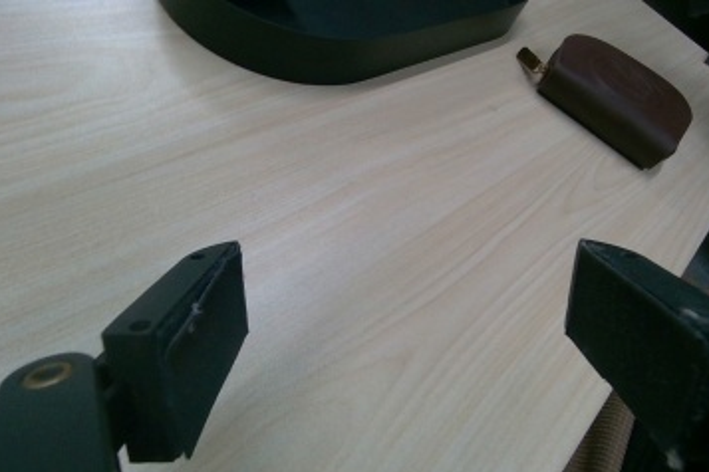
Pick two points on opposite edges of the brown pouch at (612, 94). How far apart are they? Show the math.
True span ≈ 10.1 cm
Edges: (556, 52), (677, 142)
Span in the image = √((677 - 556)² + (142 - 52)²) = 151 px
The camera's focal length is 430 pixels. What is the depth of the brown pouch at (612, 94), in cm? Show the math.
Depth = focal length × true span / span in the image = 430 × 10.1 / 151 = 28.8 cm
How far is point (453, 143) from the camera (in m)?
0.245
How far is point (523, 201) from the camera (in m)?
0.239
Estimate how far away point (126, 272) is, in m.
0.148
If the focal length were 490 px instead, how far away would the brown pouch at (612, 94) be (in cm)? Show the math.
Depth = focal length × true span / span in the image = 490 × 10.1 / 151 = 32.8 cm
